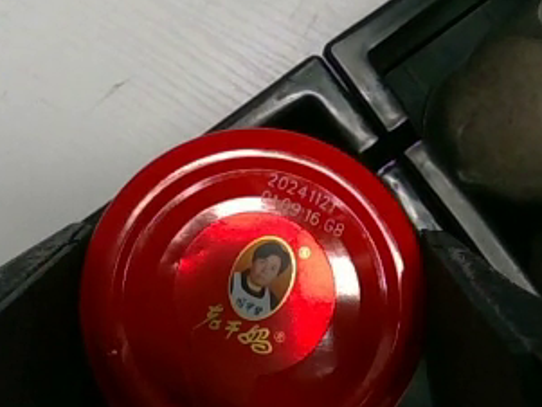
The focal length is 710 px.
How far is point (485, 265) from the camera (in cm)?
11.9
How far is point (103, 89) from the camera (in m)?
0.283
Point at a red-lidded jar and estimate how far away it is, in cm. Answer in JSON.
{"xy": [254, 319], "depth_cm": 12.6}
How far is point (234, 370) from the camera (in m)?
0.125
